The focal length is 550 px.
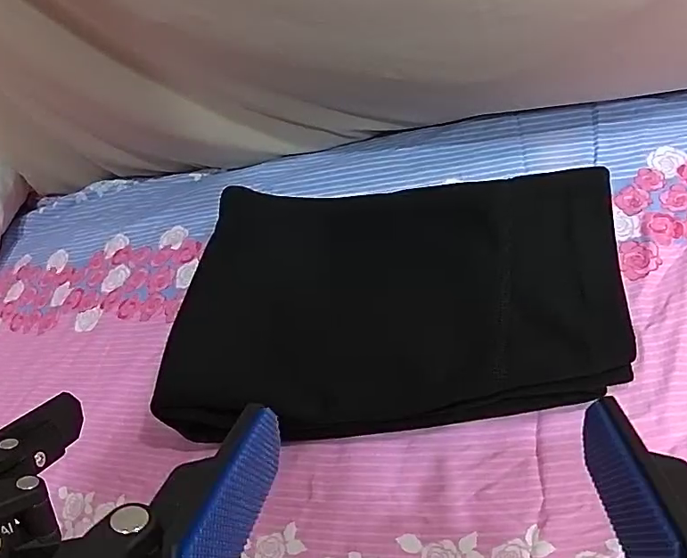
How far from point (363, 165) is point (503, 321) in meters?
0.273

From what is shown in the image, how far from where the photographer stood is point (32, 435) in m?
0.154

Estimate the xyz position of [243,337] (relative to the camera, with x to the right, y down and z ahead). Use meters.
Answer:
(-0.070, 0.040, 0.378)

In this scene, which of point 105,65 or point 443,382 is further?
point 105,65

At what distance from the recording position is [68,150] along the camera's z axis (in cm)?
64.3

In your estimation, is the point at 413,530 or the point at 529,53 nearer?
the point at 413,530

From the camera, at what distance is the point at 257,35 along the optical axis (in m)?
0.395

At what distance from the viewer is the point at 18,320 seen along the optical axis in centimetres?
58.8

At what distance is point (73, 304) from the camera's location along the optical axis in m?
0.563

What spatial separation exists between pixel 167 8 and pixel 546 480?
42.3 centimetres

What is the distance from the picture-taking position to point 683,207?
36.9 cm

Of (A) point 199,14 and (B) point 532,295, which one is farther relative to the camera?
(A) point 199,14

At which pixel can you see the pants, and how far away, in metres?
(396, 307), 0.352 metres

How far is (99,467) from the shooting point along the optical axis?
39.8 cm

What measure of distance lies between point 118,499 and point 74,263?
349 millimetres

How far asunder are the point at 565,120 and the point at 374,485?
364 mm

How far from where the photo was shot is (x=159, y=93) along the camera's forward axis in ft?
1.705

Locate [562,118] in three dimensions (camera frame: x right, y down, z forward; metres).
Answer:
(0.202, -0.151, 0.471)
